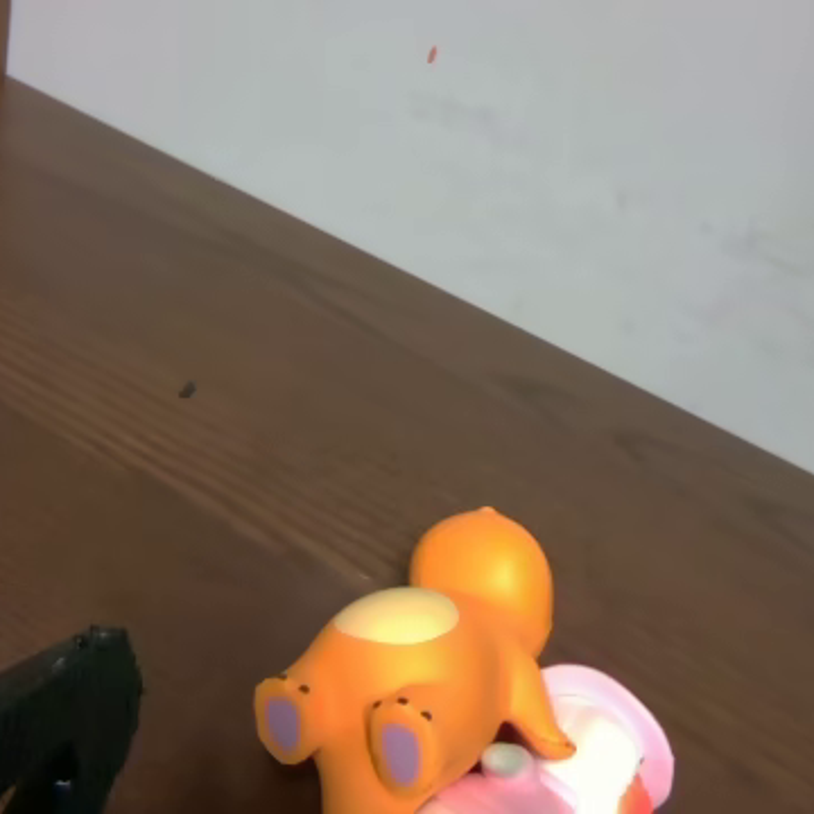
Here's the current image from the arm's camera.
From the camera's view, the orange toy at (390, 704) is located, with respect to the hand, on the left.
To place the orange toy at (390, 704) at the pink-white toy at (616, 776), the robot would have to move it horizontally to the right in the image.
